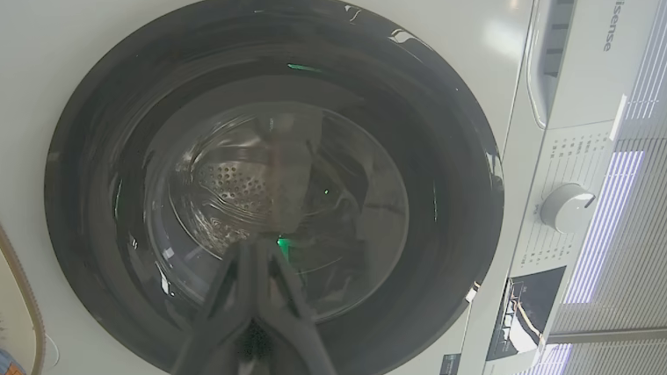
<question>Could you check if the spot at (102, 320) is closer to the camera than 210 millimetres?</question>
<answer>No</answer>
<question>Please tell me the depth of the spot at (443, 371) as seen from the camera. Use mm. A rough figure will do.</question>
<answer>633 millimetres</answer>
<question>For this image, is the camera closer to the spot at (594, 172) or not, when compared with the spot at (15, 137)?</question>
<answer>No</answer>
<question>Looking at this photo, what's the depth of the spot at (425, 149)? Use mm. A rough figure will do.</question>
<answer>446 millimetres</answer>
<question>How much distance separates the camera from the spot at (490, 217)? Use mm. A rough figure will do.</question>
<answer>469 millimetres</answer>
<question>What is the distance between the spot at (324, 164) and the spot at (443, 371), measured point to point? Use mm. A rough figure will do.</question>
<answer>360 millimetres</answer>
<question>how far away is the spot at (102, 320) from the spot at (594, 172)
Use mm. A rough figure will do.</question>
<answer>580 millimetres</answer>
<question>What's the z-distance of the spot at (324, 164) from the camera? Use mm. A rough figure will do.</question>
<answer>496 millimetres</answer>
